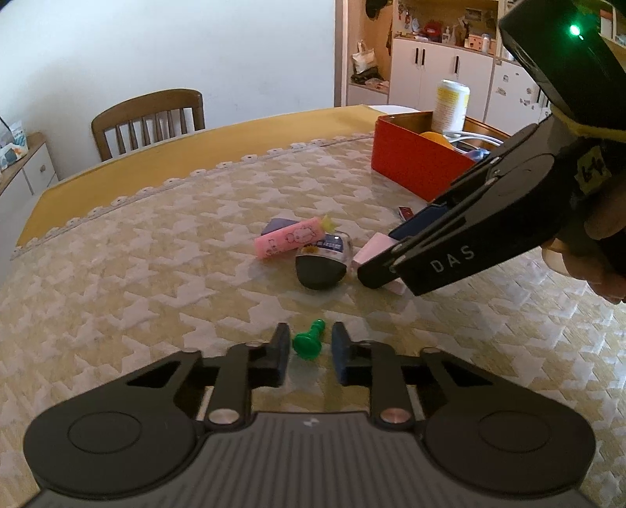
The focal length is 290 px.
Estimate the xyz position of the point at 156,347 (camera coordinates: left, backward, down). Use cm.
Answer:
(9.8, -16.2, 5.6)

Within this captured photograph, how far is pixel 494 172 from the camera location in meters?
0.13

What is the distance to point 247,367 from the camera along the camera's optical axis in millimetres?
83

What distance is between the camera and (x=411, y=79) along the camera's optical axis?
2.04m

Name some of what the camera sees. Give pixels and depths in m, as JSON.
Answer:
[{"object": "green pawn", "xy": [309, 341], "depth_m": 0.152}, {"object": "table", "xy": [117, 274], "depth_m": 0.208}]

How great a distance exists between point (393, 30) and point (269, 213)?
2689 millimetres

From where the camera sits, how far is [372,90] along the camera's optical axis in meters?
2.51

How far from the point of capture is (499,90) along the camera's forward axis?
1.44m

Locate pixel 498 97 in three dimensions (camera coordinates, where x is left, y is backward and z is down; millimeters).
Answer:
(-1299, -1472, -1121)

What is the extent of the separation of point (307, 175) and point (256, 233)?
11.5cm

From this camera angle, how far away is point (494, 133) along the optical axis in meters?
0.33

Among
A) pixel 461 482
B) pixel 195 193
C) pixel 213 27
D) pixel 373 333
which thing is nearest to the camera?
pixel 461 482

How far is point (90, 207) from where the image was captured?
0.29 metres

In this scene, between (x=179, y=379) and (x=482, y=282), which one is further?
(x=482, y=282)

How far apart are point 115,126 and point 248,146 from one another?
0.83 m

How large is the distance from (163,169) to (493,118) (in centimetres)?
213.3

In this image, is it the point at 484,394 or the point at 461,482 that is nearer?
the point at 461,482

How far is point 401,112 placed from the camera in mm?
563
